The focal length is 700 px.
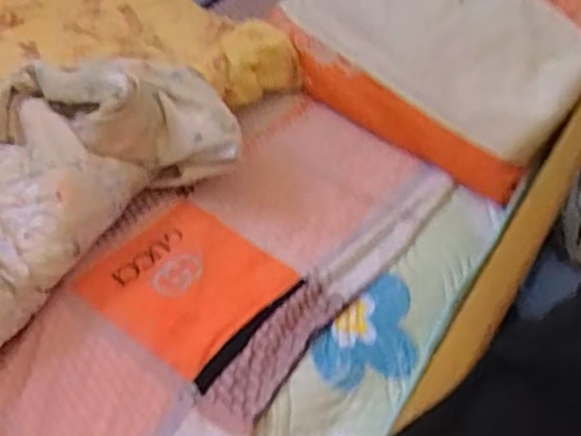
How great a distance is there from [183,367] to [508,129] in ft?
1.996

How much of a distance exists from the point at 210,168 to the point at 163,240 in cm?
13.0

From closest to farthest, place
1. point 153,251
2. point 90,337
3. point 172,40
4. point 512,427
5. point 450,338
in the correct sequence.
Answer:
point 512,427, point 450,338, point 90,337, point 153,251, point 172,40

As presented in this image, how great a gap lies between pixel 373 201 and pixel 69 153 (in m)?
0.476

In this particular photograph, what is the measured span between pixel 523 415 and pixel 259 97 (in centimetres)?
72.5

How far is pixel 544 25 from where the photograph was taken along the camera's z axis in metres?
1.141

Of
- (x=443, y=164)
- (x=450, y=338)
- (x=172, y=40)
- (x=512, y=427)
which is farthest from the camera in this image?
(x=172, y=40)

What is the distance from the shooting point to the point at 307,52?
1227 millimetres

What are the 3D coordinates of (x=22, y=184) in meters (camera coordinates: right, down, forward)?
(-0.378, -0.047, 0.964)

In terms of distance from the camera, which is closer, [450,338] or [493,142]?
[450,338]

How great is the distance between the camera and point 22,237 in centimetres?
91.1

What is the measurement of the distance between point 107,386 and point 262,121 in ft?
1.824

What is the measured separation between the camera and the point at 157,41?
1308mm

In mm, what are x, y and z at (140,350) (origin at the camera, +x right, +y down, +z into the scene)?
(-195, 171, 899)

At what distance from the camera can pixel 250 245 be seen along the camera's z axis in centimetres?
102.2

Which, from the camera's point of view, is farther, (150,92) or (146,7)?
(146,7)

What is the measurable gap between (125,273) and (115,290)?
30 millimetres

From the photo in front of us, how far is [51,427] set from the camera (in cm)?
82.1

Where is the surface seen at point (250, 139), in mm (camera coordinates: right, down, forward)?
(-70, -134, 1198)

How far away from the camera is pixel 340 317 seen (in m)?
0.986

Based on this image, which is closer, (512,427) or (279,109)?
(512,427)

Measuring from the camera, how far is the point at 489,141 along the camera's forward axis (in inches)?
44.13

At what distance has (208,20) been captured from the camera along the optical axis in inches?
53.06
